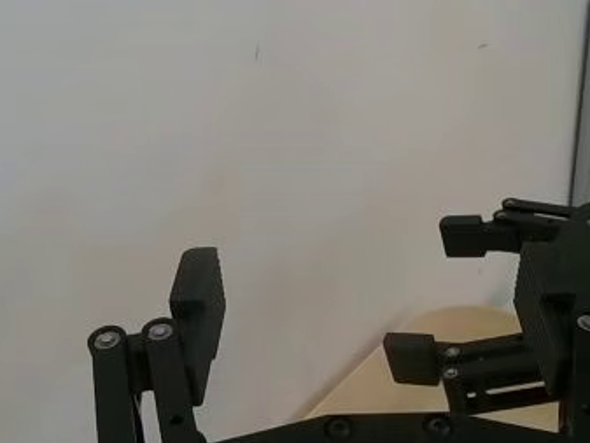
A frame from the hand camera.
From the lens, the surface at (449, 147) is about 44.1 cm away.
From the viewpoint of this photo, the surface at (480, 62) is 44.3 cm away.
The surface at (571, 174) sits 65.5 cm from the camera.
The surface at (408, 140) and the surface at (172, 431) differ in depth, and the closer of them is the surface at (172, 431).
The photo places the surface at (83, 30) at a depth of 22.5 cm.
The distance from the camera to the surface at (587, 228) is 22.8 cm.
